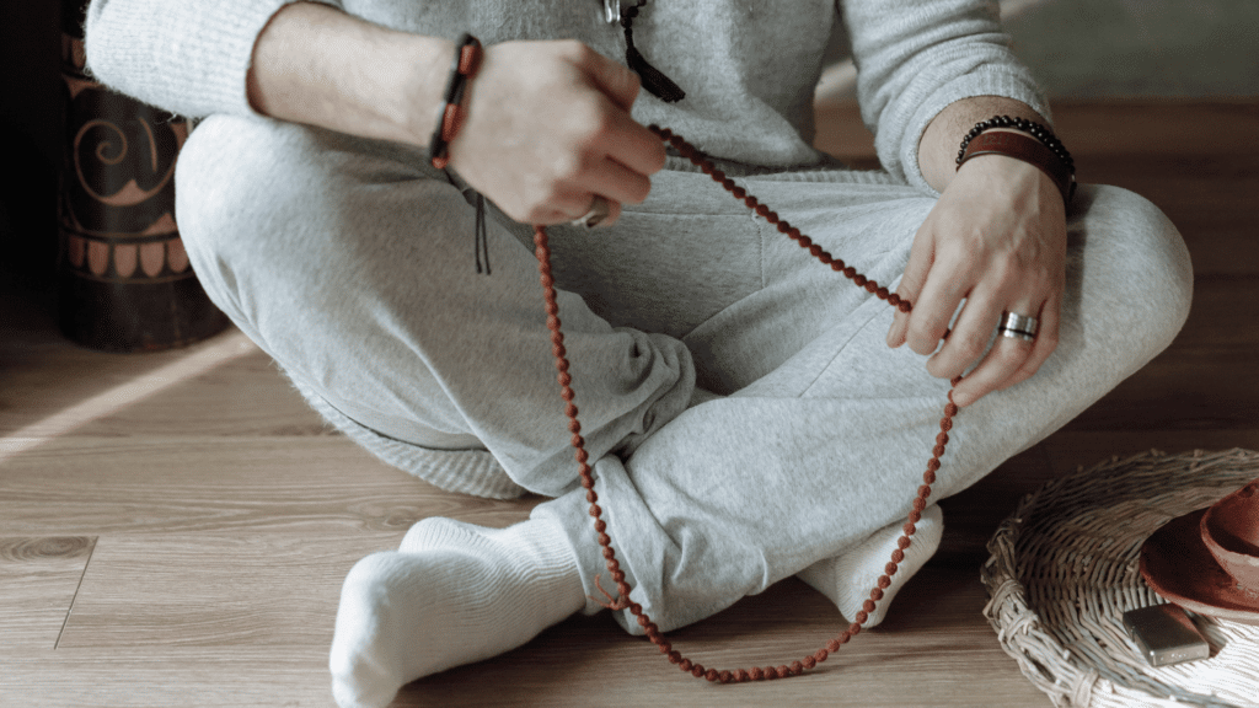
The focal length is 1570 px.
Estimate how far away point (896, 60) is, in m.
1.149
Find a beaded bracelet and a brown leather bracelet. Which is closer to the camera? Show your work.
Beaded bracelet: pixel (454, 98), depth ≈ 83.7 cm
Brown leather bracelet: pixel (1024, 154), depth ≈ 98.2 cm
Comparison: 83.7 < 98.2
Answer: beaded bracelet
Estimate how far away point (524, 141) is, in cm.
83.2
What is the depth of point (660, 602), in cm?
101.4
